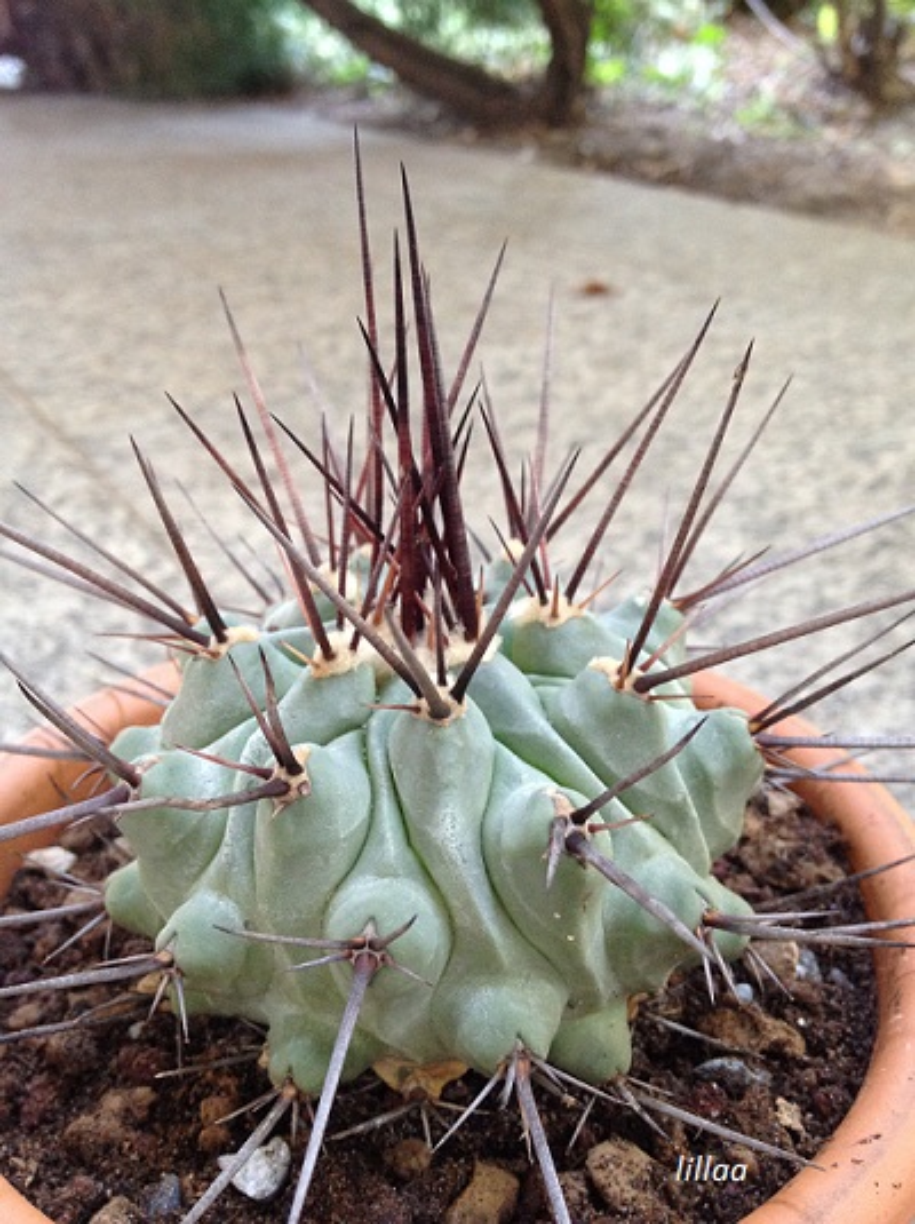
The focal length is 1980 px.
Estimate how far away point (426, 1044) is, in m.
0.231
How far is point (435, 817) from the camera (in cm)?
22.4
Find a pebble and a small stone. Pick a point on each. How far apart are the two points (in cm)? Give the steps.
Pebble: pixel (730, 1074), depth: about 25.7 cm
Small stone: pixel (753, 1032), depth: about 26.3 cm
Difference across the image: about 0.6 cm
Depth difference = 26.3 - 25.7 = 0.6 cm
Total distance = sqrt(difference across the image^2 + depth difference^2) = sqrt(0.6^2 + 0.6^2) = 0.8 cm
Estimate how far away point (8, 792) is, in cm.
28.7
